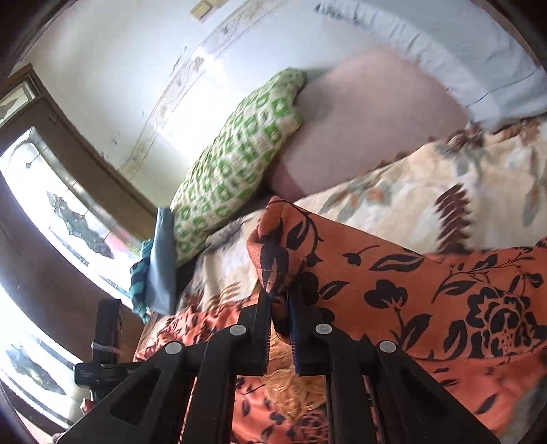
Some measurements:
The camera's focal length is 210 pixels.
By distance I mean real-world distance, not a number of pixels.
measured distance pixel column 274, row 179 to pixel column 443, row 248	40.9 cm
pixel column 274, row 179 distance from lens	51.3 cm
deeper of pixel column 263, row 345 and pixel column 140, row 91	Pixel column 140, row 91
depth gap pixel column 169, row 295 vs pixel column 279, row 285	41.9 cm
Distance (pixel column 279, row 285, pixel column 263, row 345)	3.6 cm
